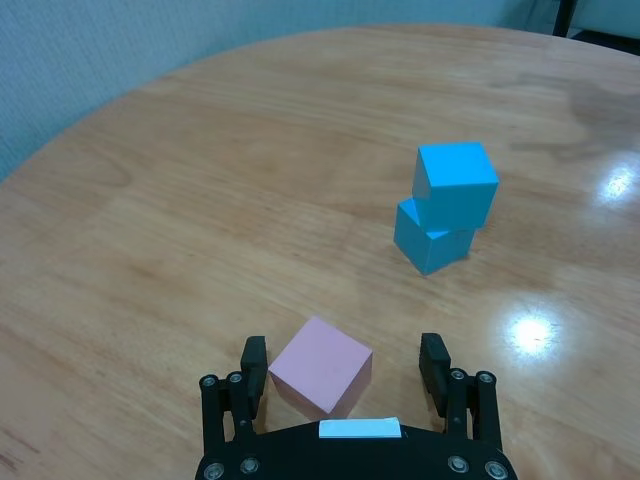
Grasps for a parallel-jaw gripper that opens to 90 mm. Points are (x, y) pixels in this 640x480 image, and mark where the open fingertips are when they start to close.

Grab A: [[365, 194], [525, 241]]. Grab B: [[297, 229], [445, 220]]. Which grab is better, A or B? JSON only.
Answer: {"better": "A", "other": "finger_hits_object"}

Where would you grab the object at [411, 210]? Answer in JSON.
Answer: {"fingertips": [[379, 203], [506, 226]]}

